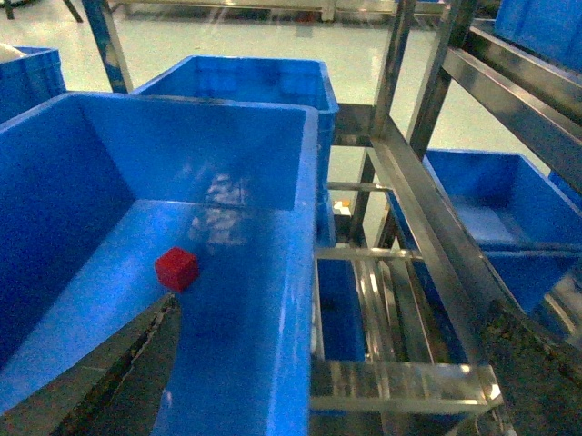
Operator: Width of the small plain red cube at 176,267 please.
(A) 12 cm (B) 5 cm
Robot: B
Operator: Range to the smaller ribbed blue crate at 31,79?
(A) 78 cm (B) 112 cm (C) 161 cm (D) 230 cm
Robot: A
